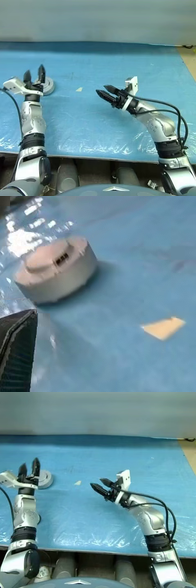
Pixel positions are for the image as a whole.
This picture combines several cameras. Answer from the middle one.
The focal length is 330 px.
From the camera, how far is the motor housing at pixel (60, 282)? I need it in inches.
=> approximately 13.6 in
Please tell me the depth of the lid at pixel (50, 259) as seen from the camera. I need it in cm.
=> approximately 36.0 cm
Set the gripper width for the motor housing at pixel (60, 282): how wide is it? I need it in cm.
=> approximately 9.2 cm
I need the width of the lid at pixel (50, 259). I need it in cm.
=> approximately 9.2 cm
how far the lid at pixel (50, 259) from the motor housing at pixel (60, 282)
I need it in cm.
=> approximately 3.2 cm
